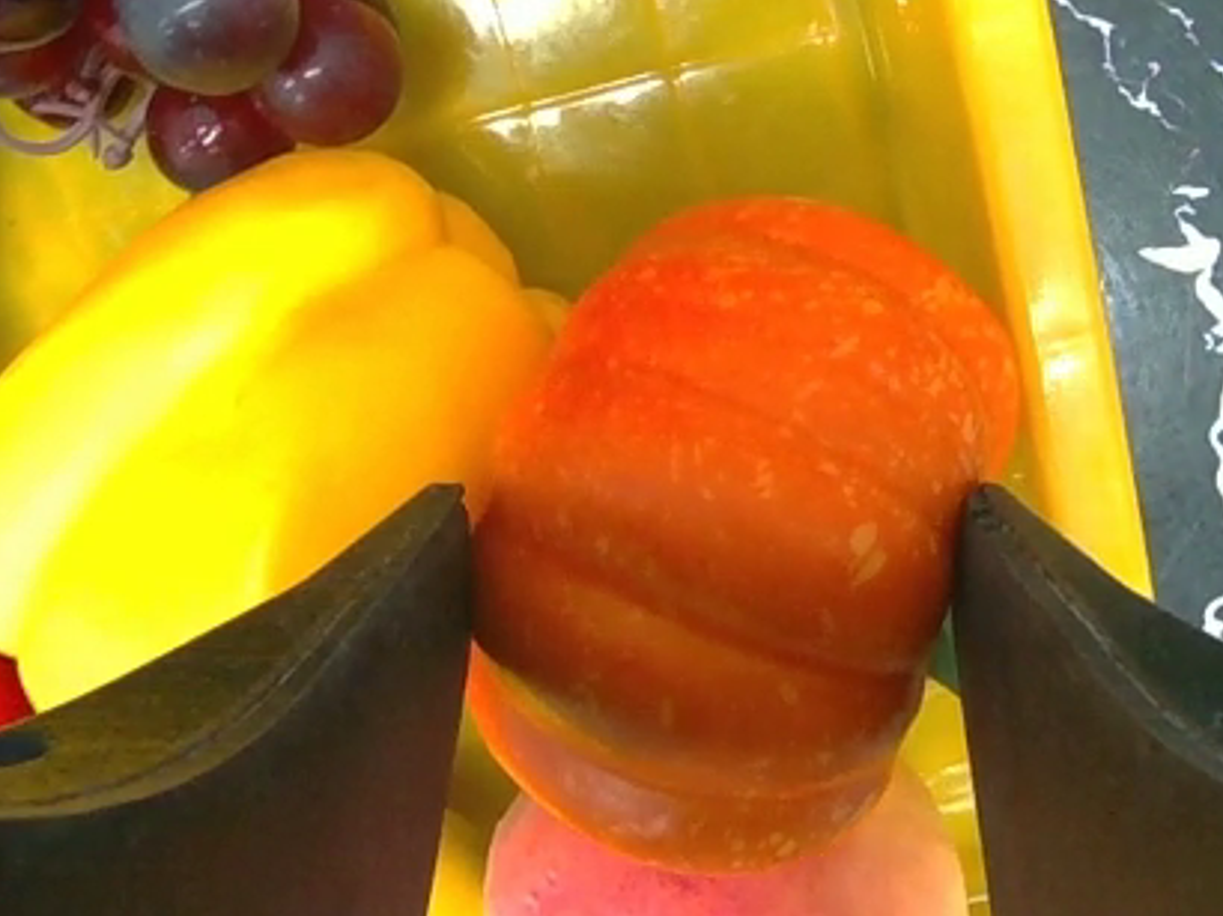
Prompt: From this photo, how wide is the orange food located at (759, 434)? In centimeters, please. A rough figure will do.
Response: 5 centimeters.

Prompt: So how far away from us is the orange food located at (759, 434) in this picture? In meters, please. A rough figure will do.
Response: 0.13 meters.

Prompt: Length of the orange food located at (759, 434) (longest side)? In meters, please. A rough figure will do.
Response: 0.08 meters.

